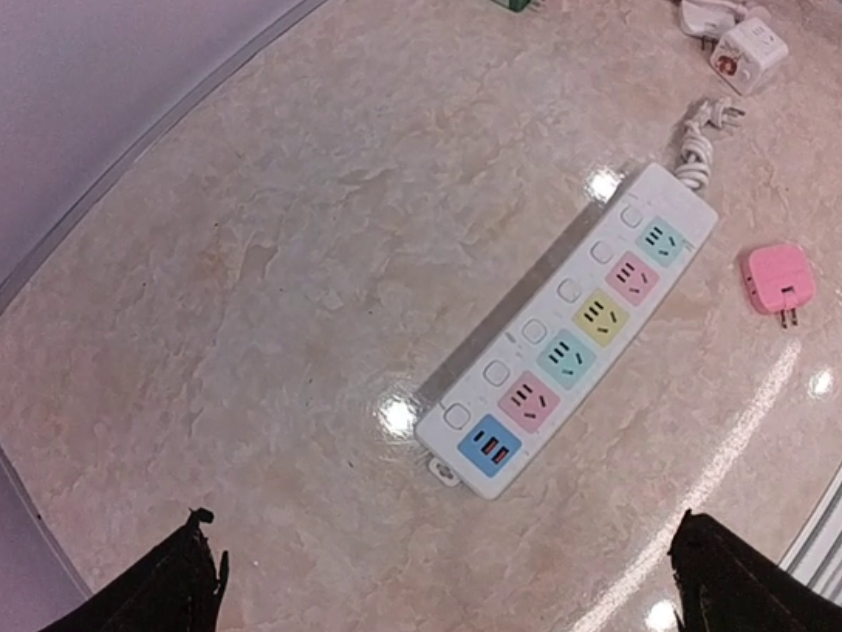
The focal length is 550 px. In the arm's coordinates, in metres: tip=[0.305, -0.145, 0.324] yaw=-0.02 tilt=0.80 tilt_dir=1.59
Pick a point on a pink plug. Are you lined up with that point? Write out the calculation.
Pink plug: at (777, 270)
Where the gripper would land, going straight down: (463, 493)
Gap right in the picture ≈ 0.284 m
Gap up in the picture ≈ 0.161 m
Picture right, in the arm's axes = (cos(yaw), sin(yaw)) = (cos(-0.02), sin(-0.02)) = (1.000, -0.020)
Picture up, in the arm's axes = (-sin(yaw), cos(yaw)) = (0.020, 1.000)
Move = gap right × picture right + gap up × picture up = 0.284 × (1.000, -0.020) + 0.161 × (0.020, 1.000) = (0.287, 0.155) m
New position = tip + move = (0.305, -0.145) + (0.287, 0.155) = (0.592, 0.010) m
Distance to move = √(0.287² + 0.155²) = 0.326 m
Lined up (within 0.02 m)? 0.326 ≥ 0.02, so no
